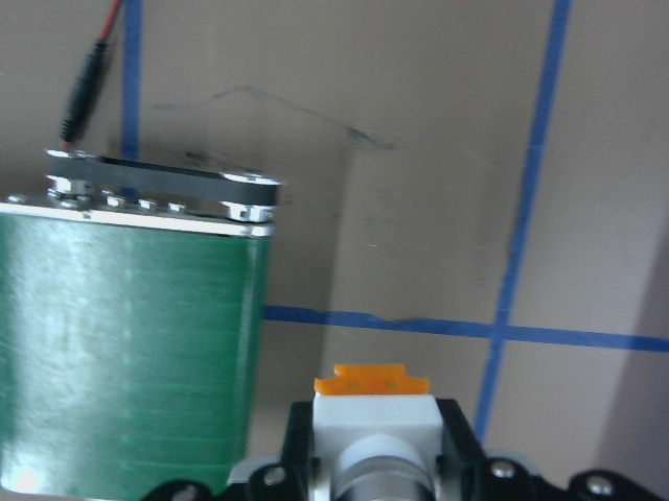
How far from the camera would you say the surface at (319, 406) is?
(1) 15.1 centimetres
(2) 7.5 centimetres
1
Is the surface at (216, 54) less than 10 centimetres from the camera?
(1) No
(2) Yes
1
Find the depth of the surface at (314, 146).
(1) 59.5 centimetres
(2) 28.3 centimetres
2
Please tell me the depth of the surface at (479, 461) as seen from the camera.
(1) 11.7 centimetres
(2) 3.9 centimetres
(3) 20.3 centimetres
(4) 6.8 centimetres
1
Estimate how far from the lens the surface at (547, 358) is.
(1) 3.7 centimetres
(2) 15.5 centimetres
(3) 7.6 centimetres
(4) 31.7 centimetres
4
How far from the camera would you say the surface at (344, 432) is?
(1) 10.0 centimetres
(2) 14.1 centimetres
2
